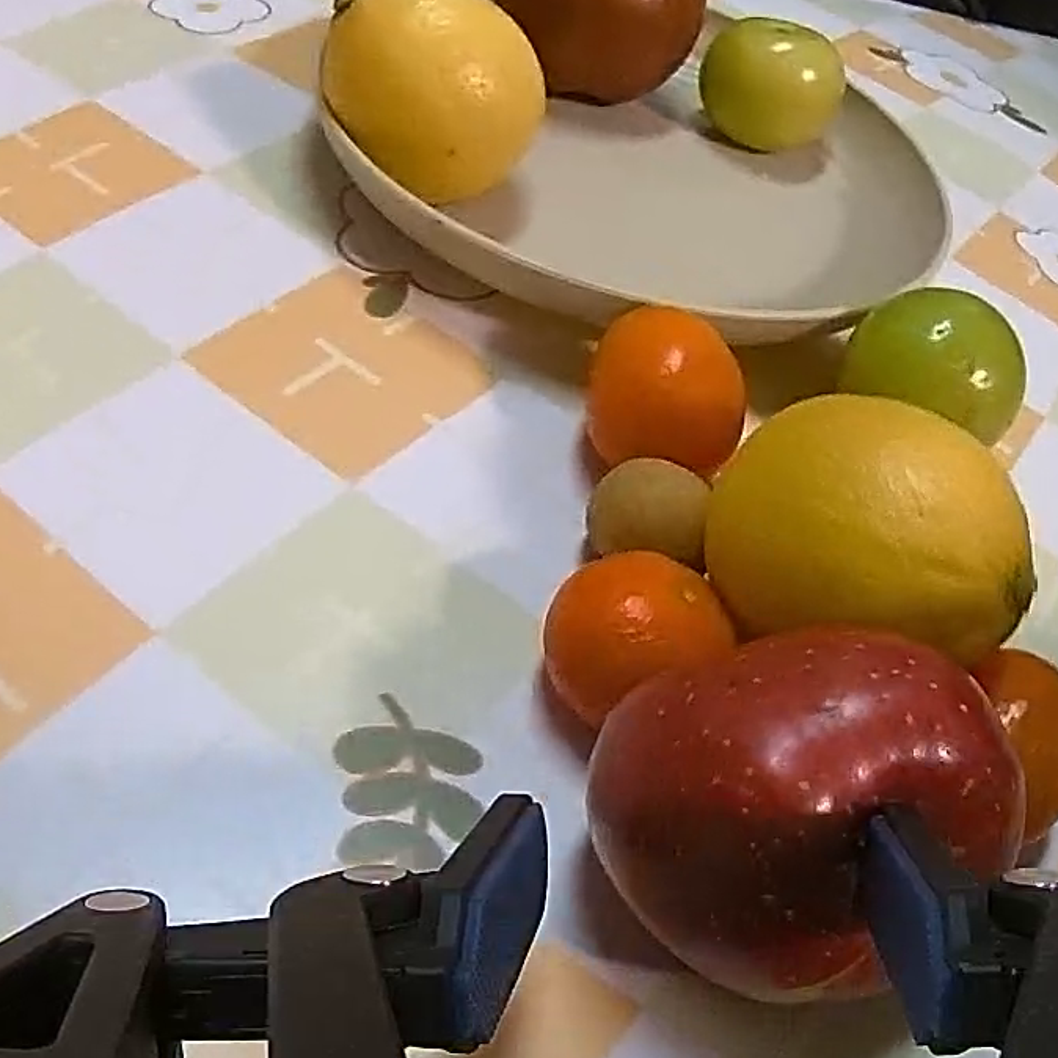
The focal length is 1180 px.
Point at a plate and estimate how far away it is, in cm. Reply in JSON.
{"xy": [623, 206], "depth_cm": 33.1}
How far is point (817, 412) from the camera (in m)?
0.222
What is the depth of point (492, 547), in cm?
24.0
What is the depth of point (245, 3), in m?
0.359
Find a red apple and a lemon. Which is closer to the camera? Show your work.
Red apple: pixel (736, 779), depth: about 15.0 cm
Lemon: pixel (859, 510), depth: about 20.7 cm
Compare the depths: 15.0 < 20.7
Answer: red apple
